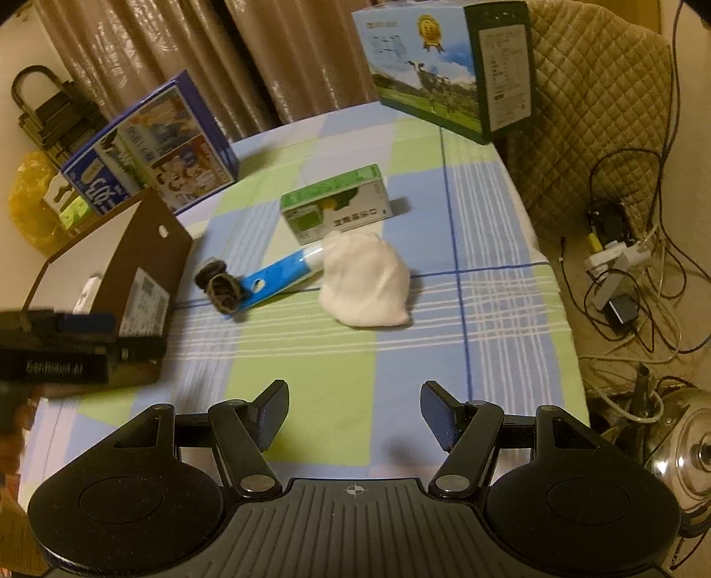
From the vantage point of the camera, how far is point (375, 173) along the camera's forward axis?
0.329 meters

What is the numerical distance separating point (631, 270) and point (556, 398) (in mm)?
405

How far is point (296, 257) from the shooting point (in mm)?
337

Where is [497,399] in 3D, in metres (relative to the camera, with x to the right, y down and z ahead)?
(0.105, 0.068, 0.224)

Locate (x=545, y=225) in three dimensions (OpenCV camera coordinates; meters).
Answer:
(0.428, -0.184, 0.644)

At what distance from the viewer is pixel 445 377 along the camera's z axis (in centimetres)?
24.7

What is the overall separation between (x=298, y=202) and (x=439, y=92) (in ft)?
0.885

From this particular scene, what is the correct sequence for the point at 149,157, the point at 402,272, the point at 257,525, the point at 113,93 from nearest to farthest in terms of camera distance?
the point at 257,525 → the point at 402,272 → the point at 149,157 → the point at 113,93

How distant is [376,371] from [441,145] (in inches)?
13.32

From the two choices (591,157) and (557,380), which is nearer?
(557,380)

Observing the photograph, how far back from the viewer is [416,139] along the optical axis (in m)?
0.449

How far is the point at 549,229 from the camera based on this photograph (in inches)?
25.49

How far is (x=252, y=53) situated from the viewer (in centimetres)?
113.3

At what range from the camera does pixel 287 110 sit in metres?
1.388

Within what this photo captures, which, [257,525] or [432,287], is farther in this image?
[432,287]

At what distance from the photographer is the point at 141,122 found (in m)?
0.386

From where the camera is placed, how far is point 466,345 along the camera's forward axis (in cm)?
25.6

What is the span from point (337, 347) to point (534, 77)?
1.508 ft

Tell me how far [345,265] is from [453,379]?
131 mm

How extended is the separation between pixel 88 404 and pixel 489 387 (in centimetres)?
50.4

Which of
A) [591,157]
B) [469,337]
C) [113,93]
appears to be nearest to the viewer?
[469,337]

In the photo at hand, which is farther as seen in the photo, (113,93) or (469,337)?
(113,93)

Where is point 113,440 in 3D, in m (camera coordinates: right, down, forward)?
(-0.059, 0.033, 0.060)
